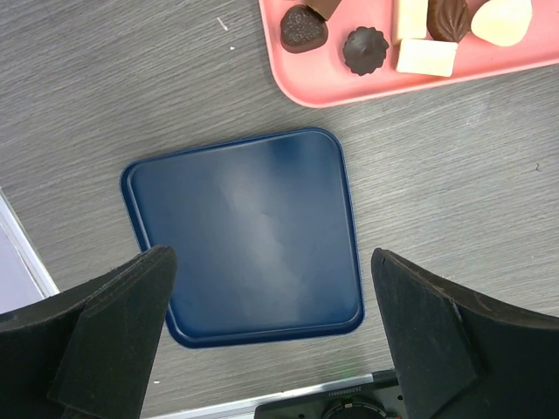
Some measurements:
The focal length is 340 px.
(1) What's the spacing between the jaw tips and the blue lid?
[a] 14.4 centimeters
[b] 9.0 centimeters
[c] 23.2 centimeters
[d] 37.4 centimeters
Solution: [a]
(2) Checking alignment with the pink tray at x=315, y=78: does the arm go left or right?
[a] left
[b] right
Solution: [b]
(3) From this vantage point, how far off is the pink tray?
[a] 25.1 centimeters
[b] 8.5 centimeters
[c] 14.6 centimeters
Solution: [a]
